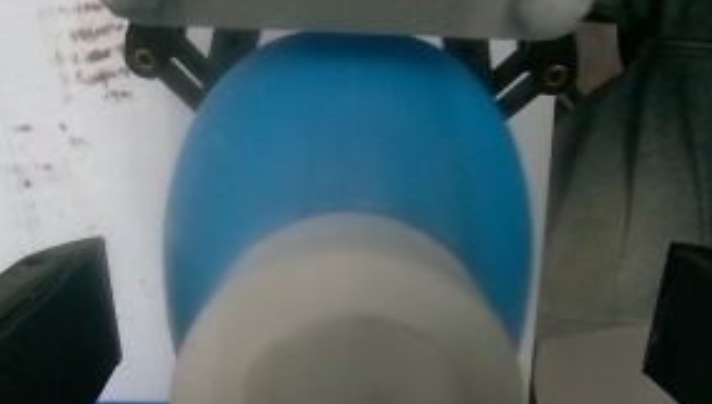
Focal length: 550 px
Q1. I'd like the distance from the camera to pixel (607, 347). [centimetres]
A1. Pixel (607, 347) sits about 103.1 centimetres away.

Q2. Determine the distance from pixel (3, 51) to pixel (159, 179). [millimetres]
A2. Around 105 millimetres, point to point.

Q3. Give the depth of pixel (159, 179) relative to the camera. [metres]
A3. Somewhere near 0.303 metres.

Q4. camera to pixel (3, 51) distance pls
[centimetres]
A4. Roughly 28.7 centimetres.

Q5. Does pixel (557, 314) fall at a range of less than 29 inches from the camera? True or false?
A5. True

